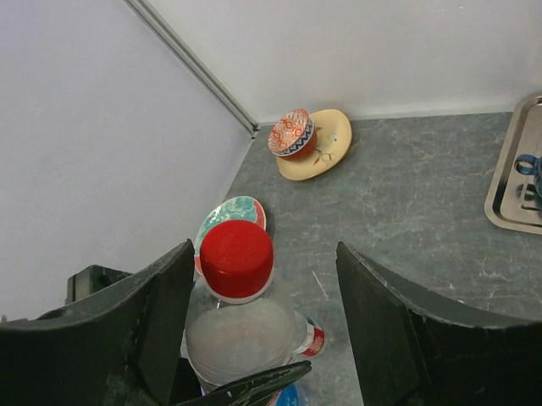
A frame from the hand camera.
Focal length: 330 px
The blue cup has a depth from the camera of 19 in.
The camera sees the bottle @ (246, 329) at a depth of 7 in.
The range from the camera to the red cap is 5 in.
